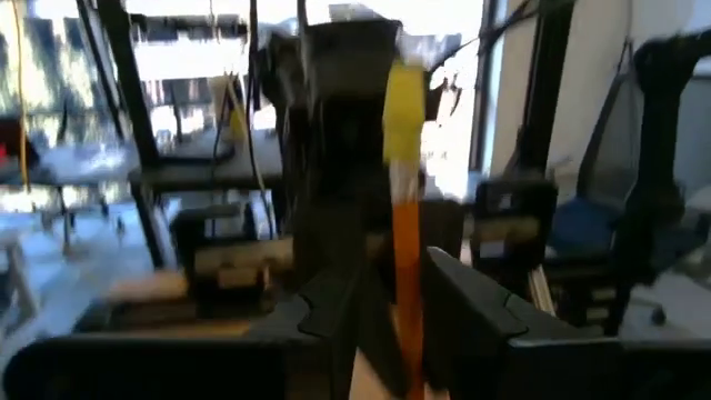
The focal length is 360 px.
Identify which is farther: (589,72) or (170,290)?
(589,72)

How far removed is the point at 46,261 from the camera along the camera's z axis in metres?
2.24

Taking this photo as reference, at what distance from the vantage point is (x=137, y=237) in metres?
2.51

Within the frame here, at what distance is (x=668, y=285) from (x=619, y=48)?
2108mm

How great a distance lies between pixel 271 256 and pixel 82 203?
3.29 metres

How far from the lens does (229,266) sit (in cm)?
20.1

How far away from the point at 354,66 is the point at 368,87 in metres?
0.01

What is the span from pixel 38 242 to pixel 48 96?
117.8 cm

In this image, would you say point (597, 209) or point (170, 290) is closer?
point (170, 290)

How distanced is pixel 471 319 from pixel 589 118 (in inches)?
145.20

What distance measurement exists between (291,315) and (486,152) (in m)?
3.42

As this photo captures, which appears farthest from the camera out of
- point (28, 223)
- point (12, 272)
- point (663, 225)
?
point (28, 223)

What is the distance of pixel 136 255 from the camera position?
2289 mm

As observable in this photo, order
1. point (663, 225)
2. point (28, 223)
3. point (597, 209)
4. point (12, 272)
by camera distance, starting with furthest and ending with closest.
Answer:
point (28, 223), point (597, 209), point (12, 272), point (663, 225)

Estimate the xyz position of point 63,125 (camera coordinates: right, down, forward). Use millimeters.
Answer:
(-2351, -627, 2834)

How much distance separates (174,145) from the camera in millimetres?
974

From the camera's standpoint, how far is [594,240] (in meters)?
1.34

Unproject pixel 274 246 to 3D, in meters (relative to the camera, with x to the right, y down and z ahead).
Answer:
(-0.049, 0.025, 0.208)

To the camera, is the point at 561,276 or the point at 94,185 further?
the point at 94,185

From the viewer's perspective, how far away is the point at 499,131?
10.130ft

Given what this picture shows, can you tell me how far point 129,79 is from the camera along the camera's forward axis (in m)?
0.82

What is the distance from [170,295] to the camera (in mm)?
637

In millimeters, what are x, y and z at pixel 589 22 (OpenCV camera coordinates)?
(1845, -1447, 2845)
